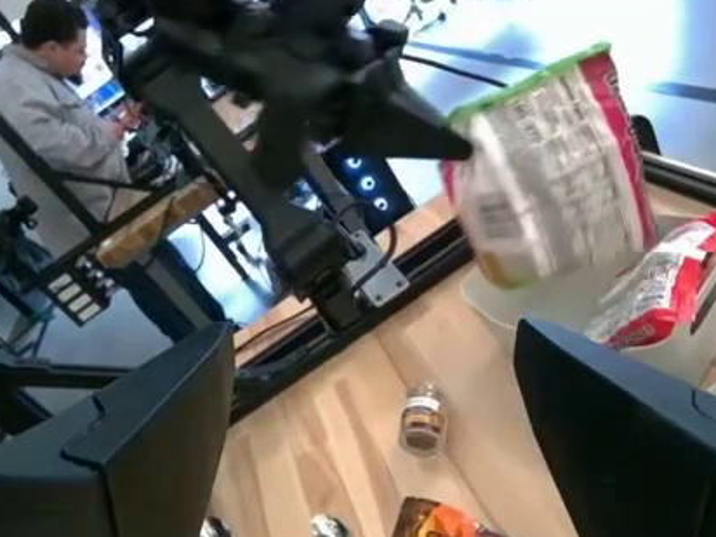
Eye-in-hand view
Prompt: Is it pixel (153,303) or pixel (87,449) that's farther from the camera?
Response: pixel (153,303)

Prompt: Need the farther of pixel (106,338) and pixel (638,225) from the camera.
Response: pixel (106,338)

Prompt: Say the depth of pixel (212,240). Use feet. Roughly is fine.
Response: 9

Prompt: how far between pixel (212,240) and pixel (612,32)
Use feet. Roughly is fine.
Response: 8

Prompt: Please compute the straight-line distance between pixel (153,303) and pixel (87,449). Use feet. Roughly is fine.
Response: 7

